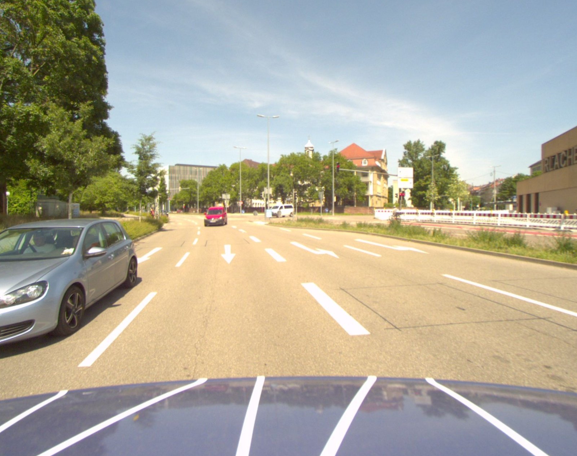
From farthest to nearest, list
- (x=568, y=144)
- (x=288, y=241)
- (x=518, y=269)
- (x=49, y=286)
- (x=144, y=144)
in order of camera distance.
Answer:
(x=568, y=144), (x=144, y=144), (x=288, y=241), (x=518, y=269), (x=49, y=286)

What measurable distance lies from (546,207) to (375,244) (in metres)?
28.3

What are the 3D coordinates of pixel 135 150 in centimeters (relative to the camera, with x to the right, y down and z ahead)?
(-1050, -524, 2115)

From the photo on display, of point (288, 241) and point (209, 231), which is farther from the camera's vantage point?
point (209, 231)

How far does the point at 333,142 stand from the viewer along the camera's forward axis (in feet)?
181

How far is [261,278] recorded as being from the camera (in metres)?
8.12

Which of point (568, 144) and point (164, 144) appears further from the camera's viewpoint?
point (568, 144)

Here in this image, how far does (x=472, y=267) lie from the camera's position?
922 cm

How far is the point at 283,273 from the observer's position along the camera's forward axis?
8626 mm

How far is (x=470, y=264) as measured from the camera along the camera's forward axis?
9749 mm

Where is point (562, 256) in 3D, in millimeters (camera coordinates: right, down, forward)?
(7533, 770, 9961)

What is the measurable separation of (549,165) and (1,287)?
4071cm

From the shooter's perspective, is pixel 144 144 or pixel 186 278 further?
pixel 144 144

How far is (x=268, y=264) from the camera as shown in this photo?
33.3ft

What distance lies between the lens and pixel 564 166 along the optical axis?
29423 millimetres

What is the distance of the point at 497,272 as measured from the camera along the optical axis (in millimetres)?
8608

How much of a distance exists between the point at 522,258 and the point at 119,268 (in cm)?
1010

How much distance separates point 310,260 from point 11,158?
17.2 meters

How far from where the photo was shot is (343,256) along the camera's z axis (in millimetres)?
11400

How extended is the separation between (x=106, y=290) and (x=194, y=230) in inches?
802

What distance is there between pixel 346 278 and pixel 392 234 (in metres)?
9.55

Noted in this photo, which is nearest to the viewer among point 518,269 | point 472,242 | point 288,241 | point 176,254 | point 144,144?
point 518,269

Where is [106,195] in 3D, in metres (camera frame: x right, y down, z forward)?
(-30.22, -5.28, 51.45)
